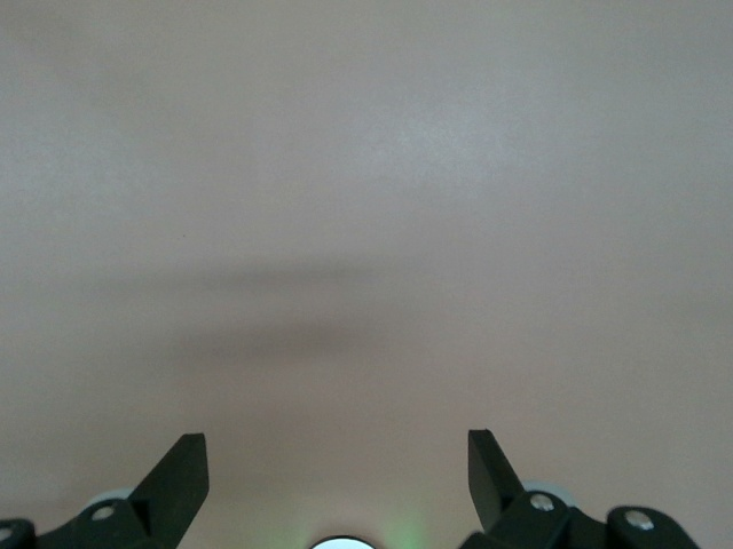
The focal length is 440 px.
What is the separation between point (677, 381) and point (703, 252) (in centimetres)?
19.4

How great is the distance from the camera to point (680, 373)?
0.648 metres

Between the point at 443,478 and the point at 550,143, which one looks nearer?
the point at 550,143

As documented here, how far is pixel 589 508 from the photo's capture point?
2.270 feet

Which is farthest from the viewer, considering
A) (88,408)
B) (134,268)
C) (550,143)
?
(88,408)

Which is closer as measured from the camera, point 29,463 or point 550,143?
point 550,143

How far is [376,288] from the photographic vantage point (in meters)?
0.631

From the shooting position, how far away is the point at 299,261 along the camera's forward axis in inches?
24.59

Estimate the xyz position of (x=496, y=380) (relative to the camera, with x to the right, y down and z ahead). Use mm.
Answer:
(188, 154, 655)

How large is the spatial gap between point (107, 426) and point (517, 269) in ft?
2.163

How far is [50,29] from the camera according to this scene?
0.572m

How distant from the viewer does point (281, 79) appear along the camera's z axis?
0.580 meters

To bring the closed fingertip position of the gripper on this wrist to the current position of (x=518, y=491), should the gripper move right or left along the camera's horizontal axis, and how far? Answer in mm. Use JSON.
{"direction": "right", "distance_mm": 49}

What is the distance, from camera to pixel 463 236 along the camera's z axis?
61.5 centimetres

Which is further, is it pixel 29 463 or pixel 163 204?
pixel 29 463

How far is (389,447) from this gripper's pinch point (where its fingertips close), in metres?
0.553

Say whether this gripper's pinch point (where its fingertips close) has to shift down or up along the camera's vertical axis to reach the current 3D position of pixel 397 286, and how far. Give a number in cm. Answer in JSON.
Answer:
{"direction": "up", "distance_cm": 4.5}

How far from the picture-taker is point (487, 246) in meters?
0.617

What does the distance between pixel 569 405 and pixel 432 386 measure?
0.687ft

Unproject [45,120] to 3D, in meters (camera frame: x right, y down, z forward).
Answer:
(-0.438, -0.211, 0.593)

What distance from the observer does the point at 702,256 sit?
0.617 meters

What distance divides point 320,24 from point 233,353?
468mm

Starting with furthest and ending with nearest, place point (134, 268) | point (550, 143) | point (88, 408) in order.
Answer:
point (88, 408) > point (134, 268) > point (550, 143)

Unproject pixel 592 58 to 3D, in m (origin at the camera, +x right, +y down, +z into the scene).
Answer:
(0.291, -0.283, 0.571)

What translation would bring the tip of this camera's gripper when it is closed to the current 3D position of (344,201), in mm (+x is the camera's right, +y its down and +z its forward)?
(-23, -162, 444)

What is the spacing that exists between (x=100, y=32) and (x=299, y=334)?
0.480 meters

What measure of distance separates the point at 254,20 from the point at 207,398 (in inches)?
21.02
